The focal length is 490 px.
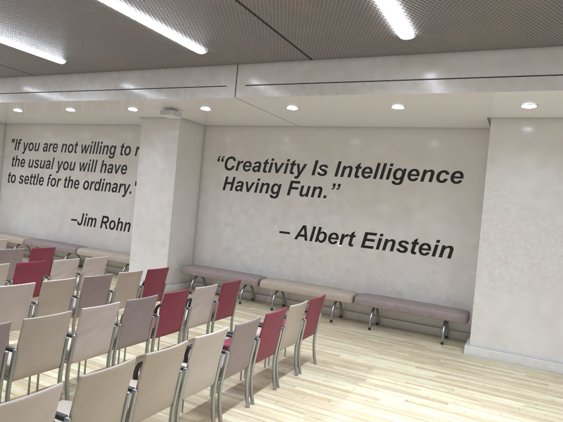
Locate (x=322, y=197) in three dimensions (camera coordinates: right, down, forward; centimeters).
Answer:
(78, -26, 924)

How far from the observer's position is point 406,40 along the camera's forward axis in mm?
5707

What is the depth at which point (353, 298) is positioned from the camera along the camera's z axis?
8.37 meters

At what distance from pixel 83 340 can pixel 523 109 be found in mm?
5961

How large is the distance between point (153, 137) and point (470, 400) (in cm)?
757

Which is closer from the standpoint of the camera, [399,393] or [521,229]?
[399,393]

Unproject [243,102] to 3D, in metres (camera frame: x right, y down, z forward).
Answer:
(-0.59, -1.71, 7.66)

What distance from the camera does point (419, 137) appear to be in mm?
8467

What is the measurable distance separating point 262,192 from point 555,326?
5.54m

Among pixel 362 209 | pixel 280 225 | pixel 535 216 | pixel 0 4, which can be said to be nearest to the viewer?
pixel 0 4

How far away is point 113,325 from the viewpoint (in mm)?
4653

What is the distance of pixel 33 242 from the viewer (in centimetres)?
1200

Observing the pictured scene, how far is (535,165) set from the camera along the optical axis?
6892 millimetres

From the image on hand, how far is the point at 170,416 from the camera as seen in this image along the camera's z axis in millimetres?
3650

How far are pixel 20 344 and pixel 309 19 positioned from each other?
4.21 meters

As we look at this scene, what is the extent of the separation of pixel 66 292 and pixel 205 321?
1.67m

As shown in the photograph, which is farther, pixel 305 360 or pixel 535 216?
pixel 535 216

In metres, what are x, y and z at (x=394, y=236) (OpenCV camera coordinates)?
(1.99, 0.43, 8.61)

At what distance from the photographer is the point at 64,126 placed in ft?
40.9

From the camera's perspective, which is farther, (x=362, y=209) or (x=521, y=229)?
(x=362, y=209)

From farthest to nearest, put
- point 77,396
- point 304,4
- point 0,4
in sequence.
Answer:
1. point 0,4
2. point 304,4
3. point 77,396

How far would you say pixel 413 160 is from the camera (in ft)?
27.9

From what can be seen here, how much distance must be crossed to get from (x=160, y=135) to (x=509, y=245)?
6753 millimetres
